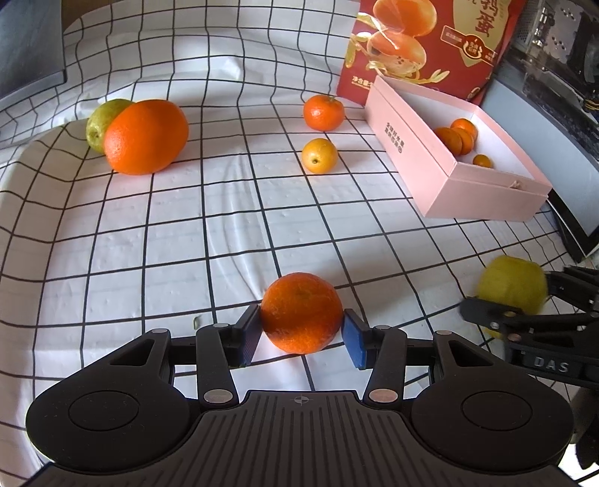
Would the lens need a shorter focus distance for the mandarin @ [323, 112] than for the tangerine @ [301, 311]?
no
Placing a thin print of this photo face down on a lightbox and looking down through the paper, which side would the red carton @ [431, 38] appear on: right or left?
left
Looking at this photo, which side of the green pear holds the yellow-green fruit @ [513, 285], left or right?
right
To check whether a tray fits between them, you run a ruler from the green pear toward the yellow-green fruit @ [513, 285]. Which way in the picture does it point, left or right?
right
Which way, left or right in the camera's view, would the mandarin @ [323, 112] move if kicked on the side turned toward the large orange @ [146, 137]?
right
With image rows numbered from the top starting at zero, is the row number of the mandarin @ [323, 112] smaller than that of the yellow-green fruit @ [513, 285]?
yes
